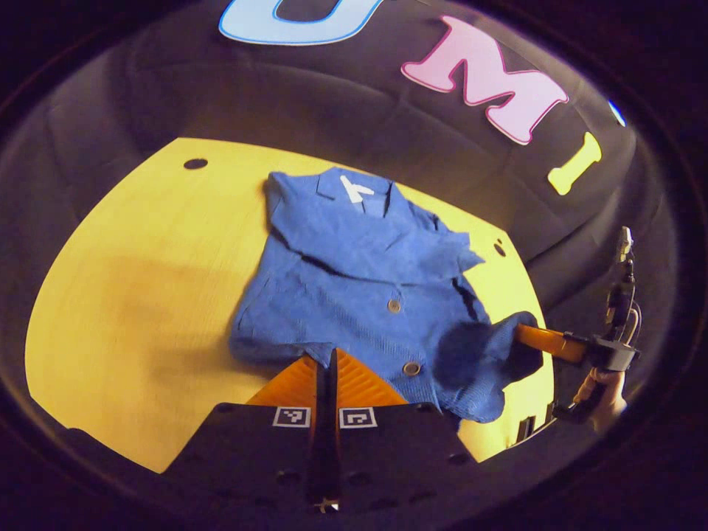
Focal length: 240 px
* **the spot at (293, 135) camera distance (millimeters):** 435
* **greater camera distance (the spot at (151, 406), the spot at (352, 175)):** spot at (352, 175)
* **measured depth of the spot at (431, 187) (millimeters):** 579
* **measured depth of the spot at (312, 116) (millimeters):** 393
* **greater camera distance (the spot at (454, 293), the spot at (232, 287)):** spot at (454, 293)
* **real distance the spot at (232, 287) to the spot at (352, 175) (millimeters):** 399
